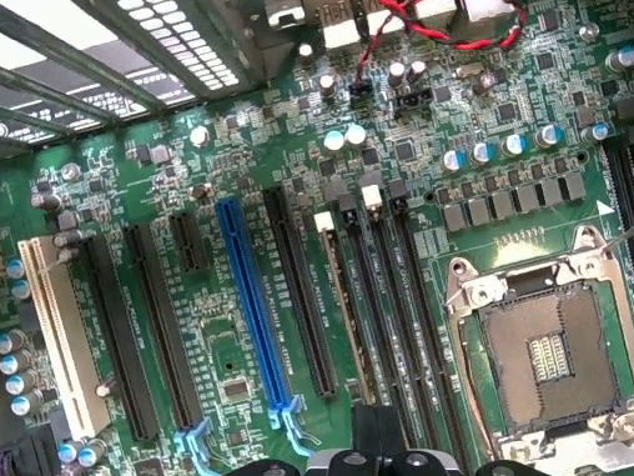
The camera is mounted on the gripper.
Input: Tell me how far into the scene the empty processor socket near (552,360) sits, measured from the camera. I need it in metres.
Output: Approximately 0.208 metres
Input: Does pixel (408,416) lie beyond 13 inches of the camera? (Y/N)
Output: N
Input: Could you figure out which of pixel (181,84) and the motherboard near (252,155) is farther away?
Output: The motherboard near (252,155)
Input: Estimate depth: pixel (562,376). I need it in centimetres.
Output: Approximately 20.8 centimetres
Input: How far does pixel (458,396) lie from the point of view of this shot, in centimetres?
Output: Approximately 21.1 centimetres
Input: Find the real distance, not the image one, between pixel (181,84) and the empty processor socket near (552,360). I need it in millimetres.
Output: Approximately 190 millimetres
